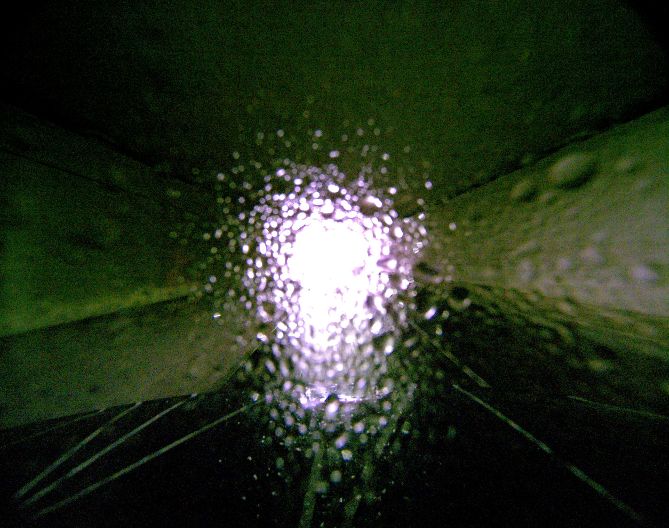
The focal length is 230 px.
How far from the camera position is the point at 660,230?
17.9 feet

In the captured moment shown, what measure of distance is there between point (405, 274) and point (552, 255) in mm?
16372

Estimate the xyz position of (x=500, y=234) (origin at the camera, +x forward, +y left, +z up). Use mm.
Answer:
(10740, -7545, 1476)

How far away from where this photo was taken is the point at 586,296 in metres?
7.07

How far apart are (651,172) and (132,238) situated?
14.2 m

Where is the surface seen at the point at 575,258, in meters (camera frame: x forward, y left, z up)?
(7.38, -7.55, 0.26)

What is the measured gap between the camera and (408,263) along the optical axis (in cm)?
2478

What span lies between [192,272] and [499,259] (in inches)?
551

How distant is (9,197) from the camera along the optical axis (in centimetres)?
462

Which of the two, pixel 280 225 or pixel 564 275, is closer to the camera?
pixel 564 275

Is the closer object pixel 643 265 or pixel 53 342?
pixel 53 342

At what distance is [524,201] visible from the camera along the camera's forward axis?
938 cm

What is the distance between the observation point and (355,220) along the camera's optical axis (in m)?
26.7

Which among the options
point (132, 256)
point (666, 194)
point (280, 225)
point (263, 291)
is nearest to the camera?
point (666, 194)

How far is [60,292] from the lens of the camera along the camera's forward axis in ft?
18.0

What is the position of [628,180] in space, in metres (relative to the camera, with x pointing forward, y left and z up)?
(6.06, -7.53, 2.21)

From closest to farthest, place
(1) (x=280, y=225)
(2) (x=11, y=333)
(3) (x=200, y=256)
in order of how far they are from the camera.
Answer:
1. (2) (x=11, y=333)
2. (3) (x=200, y=256)
3. (1) (x=280, y=225)

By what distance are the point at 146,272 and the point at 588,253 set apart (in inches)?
552

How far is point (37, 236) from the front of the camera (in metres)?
5.07

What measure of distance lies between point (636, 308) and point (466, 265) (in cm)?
780

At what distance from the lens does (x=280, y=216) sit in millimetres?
21800

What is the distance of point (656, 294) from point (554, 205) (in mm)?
3760

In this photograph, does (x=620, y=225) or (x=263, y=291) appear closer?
(x=620, y=225)
